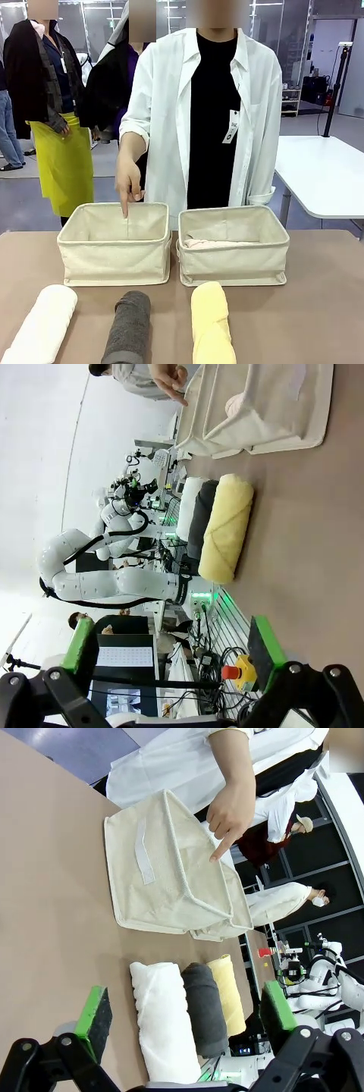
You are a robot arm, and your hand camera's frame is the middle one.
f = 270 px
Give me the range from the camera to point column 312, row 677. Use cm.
Approx. 8.8 cm.
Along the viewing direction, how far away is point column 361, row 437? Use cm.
Approx. 26.0 cm.
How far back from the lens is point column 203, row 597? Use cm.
Approx. 107.9 cm.
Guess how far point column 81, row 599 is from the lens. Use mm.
Approx. 1040 mm.
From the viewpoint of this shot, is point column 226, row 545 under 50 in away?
Yes.
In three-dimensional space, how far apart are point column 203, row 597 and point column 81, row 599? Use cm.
Approx. 49.4 cm.
